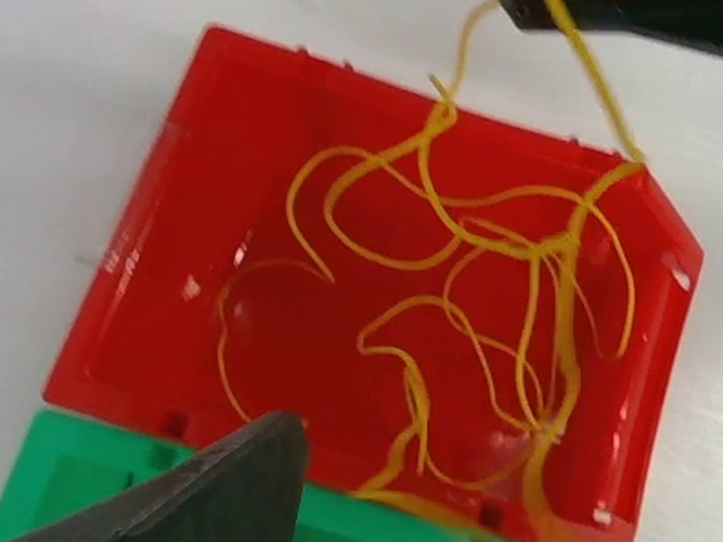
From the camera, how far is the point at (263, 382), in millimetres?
about 298 mm
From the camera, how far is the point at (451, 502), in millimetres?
about 213 mm
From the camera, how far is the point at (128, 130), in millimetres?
about 329 mm
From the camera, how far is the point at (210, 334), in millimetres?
about 291 mm
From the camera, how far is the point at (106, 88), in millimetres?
about 334 mm
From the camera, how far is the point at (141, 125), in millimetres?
about 329 mm
